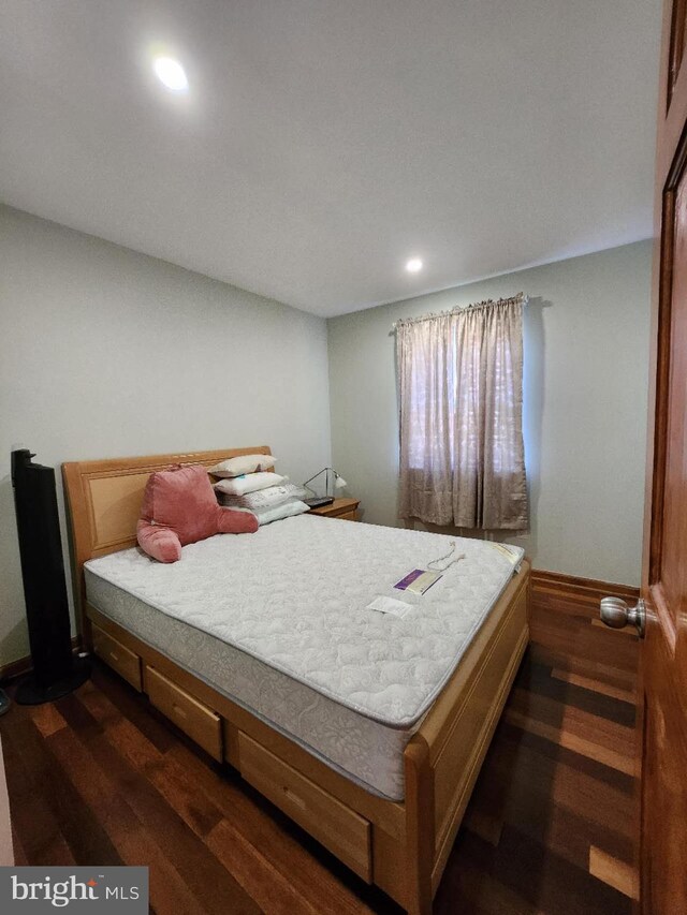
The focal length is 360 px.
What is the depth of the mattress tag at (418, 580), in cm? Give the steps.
Endpoints: (394, 588), (442, 573)
Actual span ≈ 22.5 cm
Span in pixels = √((442 − 394)² + (588 − 573)²) = 50 px
Depth = focal length × actual span / span in pixels = 360 × 22.5 / 50 = 162.0 cm
